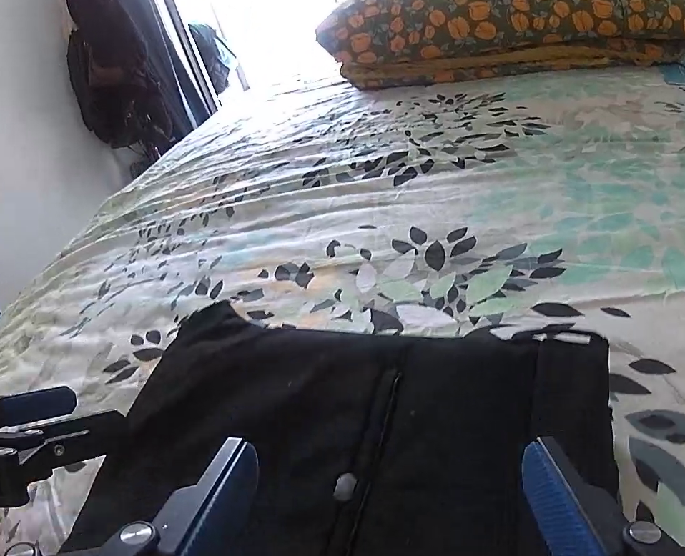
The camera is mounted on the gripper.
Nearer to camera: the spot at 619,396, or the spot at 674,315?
The spot at 619,396
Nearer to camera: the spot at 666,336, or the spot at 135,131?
The spot at 666,336
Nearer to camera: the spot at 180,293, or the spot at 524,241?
The spot at 524,241
